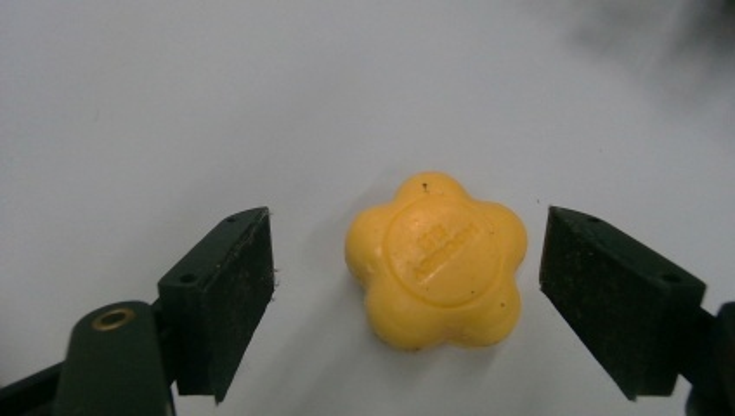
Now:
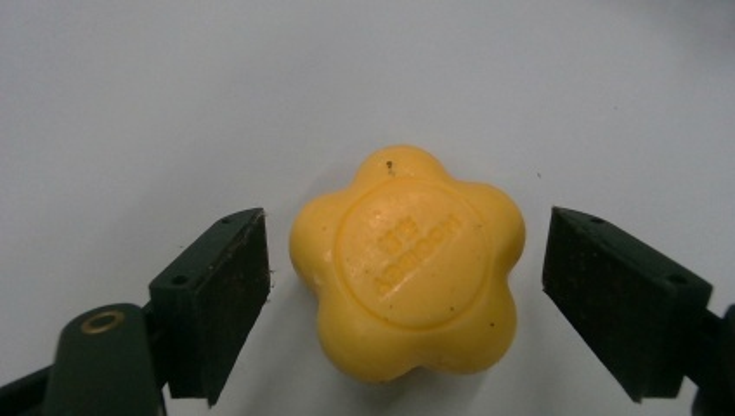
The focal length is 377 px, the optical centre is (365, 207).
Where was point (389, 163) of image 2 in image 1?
[424, 184]
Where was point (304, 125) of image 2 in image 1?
[349, 154]
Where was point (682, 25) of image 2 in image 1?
[655, 84]
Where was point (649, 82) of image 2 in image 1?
[629, 129]
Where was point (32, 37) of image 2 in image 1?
[130, 77]
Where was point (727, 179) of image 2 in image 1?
[691, 208]
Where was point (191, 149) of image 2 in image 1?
[257, 170]
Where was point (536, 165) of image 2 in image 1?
[537, 192]
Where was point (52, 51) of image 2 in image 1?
[146, 88]
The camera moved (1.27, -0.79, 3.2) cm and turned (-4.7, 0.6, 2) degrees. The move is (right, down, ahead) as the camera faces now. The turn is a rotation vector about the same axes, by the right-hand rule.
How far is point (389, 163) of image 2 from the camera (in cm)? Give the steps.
Same point in image 1: (424, 184)
Lens distortion: small
With the camera's turn undone = (424, 184) rotated by (4.7, -0.6, -2) degrees = (419, 151)
Shift in x = 419 - 389 = 30 px
Pixels from centre = 419 - 365 = 54 px
Depth = (focal length × move right - pixels from centre × move ahead) / shift = (377 × 1.27 - 54 × 3.2) / 30 = (478.79 - 172.8) / 30 = 305.99 / 30 = 10.2 cm
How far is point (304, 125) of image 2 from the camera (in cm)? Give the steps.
Same point in image 1: (349, 154)
Lens distortion: small
With the camera's turn undone = (349, 154) rotated by (4.7, -0.6, -2) degrees = (342, 123)
Shift in x = 342 - 304 = 38 px
Pixels from centre = 342 - 365 = -23 px
Depth = (focal length × move right - pixels from centre × move ahead) / shift = (377 × 1.27 - (-23) × 3.2) / 38 = (478.79 - (-73.6)) / 38 = 552.39 / 38 = 14.5 cm
